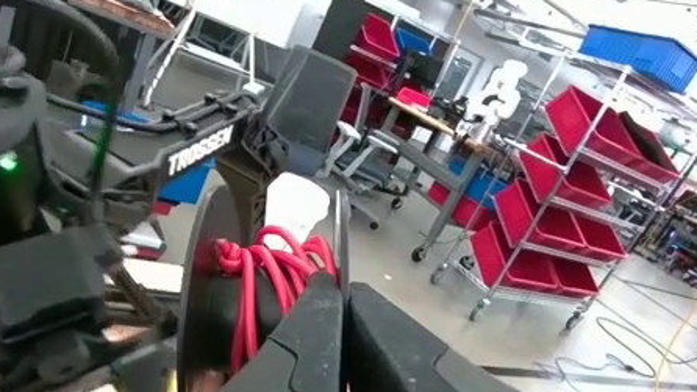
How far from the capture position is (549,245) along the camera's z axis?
3.52 metres

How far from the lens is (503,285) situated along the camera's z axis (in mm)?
3448

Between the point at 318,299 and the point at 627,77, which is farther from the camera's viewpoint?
the point at 627,77

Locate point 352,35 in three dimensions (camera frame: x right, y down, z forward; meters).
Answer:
(0.022, -1.563, 4.996)

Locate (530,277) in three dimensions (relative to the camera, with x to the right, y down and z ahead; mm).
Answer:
(1215, 552, 3534)

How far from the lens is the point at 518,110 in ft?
12.71

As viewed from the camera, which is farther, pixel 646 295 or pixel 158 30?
pixel 646 295

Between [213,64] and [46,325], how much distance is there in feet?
16.92

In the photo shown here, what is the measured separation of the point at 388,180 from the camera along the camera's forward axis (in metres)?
4.15

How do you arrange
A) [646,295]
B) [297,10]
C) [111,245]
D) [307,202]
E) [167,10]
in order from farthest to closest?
[646,295] > [297,10] > [167,10] > [307,202] > [111,245]

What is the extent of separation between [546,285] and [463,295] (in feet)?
1.81

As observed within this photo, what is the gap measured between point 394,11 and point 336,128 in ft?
8.69

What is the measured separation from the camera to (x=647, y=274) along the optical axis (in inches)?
234.42

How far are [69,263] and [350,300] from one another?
6.80 inches

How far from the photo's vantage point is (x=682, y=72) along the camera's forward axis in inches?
123.62

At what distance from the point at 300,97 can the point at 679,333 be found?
13.720 ft

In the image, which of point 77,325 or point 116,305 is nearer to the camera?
point 77,325

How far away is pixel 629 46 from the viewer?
3.13 m

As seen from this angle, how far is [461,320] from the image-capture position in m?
3.29

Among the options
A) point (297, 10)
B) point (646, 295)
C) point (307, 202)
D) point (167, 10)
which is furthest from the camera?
point (646, 295)

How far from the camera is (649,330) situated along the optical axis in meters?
4.70

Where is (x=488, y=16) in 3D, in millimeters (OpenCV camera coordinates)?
(1476, -1923, 5654)

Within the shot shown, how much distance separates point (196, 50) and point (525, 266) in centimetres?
358.2
